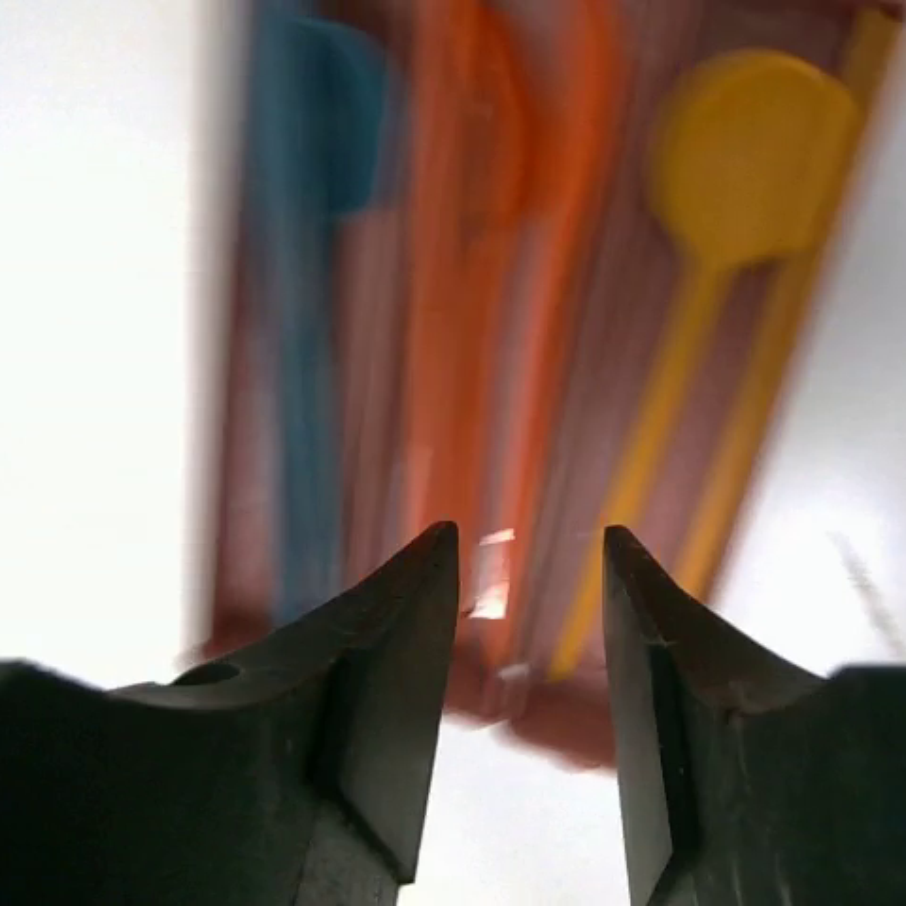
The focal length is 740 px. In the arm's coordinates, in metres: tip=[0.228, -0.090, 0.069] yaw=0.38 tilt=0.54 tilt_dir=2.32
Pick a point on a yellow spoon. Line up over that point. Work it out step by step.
Yellow spoon: pixel (755, 131)
Spot straight below the gripper: (578, 448)
Error right in the picture: about 0.039 m
Error up in the picture: about 0.078 m
Picture right, in the arm's axes = (cos(yaw), sin(yaw)) = (cos(0.38), sin(0.38)) = (0.929, 0.371)
Picture up, in the arm's axes = (-sin(yaw), cos(yaw)) = (-0.371, 0.929)
Move = error right * picture right + error up * picture up = 0.039 * (0.929, 0.371) + 0.078 * (-0.371, 0.929) = (0.007, 0.087) m
Goal = tip + move = (0.228, -0.090) + (0.007, 0.087) = (0.235, -0.003) m
Distance to move = sqrt(0.007^2 + 0.087^2) = 0.087 m
Lined up before the move (within 0.02 m)? 0.087 >= 0.02, so no
